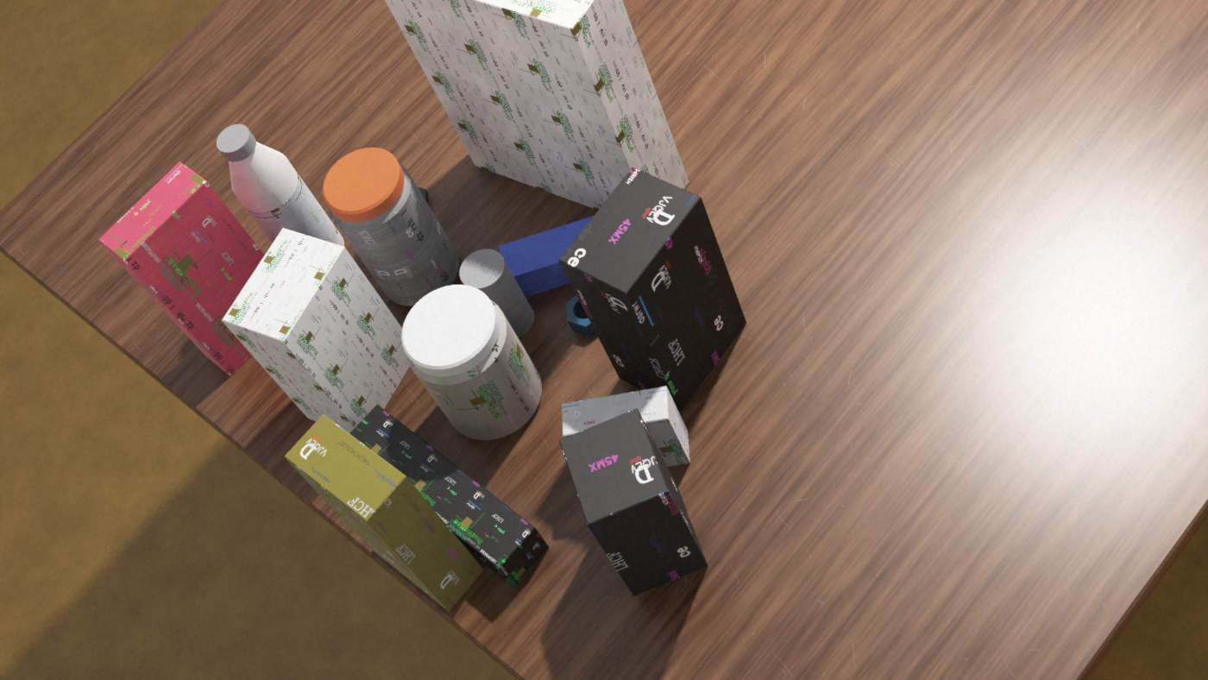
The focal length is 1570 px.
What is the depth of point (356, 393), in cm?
129.4
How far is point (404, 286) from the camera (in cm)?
135.2
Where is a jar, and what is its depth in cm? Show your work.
Position in the image: (471, 362)
Edges: (427, 295), (516, 429)
Span in pixels = √((516 - 427)² + (429 - 295)²) = 161 px
Actual span ≈ 13.4 cm
Depth = focal length · actual span / span in pixels = 1570 · 13.4 / 161 = 130.7 cm
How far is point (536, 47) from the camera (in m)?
1.199
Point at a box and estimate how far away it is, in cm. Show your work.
Position in the image: (188, 259)
Edges: (162, 308), (245, 231)
Span in pixels = √((245 - 162)² + (308 - 231)²) = 113 px
Actual span ≈ 9.4 cm
Depth = focal length · actual span / span in pixels = 1570 · 9.4 / 113 = 130.6 cm
